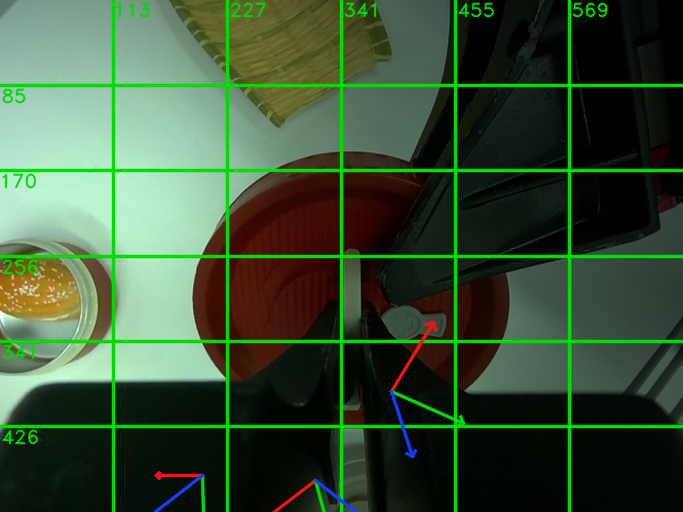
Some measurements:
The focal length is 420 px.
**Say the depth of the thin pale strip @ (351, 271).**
Approximately 0.134 metres

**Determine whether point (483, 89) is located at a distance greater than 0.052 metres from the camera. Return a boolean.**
True

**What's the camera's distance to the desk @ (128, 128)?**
Approximately 0.397 metres

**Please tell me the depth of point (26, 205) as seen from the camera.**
Approximately 0.392 metres

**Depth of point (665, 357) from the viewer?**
Approximately 0.409 metres

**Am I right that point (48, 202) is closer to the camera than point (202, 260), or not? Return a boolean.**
False

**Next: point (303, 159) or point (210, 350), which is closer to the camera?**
Point (303, 159)

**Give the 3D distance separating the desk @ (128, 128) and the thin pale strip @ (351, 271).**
Approximately 0.361 metres

